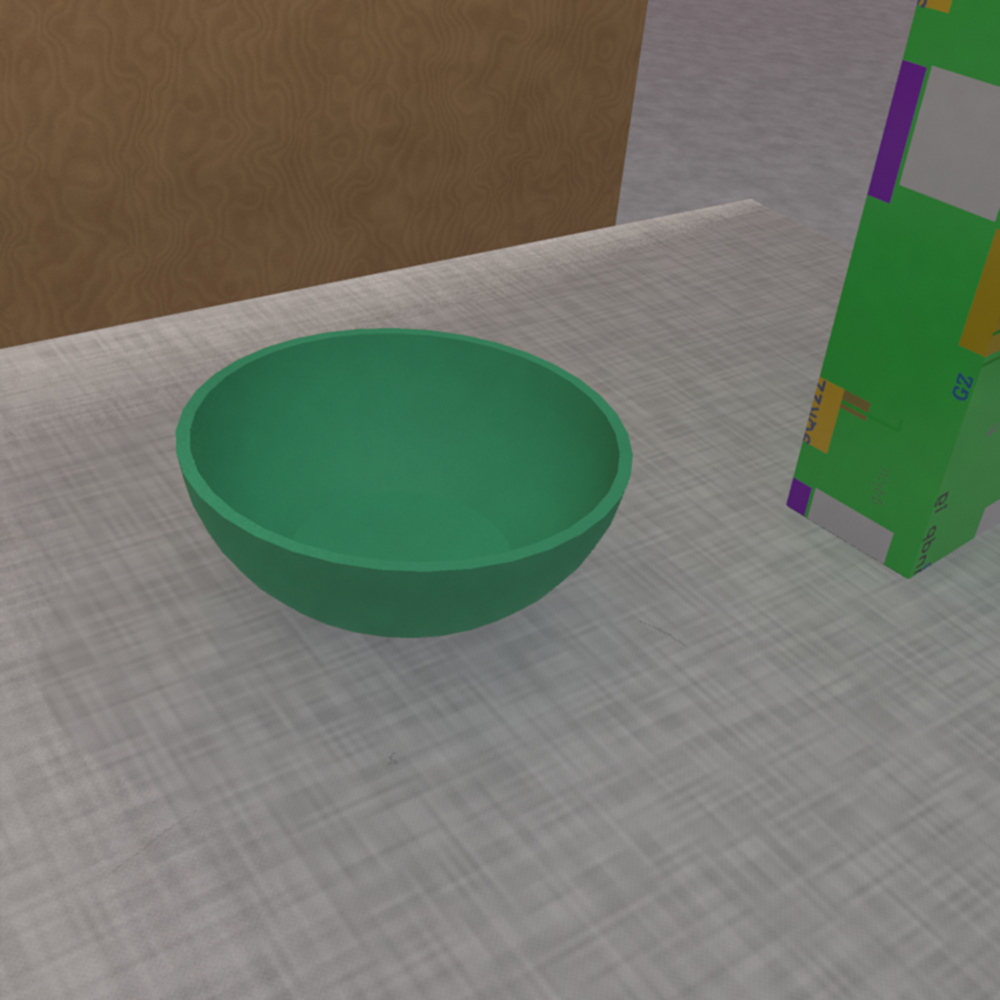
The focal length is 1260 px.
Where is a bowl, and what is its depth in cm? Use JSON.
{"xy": [402, 476], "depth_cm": 32.6}
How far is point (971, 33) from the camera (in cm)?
26.1
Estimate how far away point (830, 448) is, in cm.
32.4
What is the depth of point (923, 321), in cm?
29.1
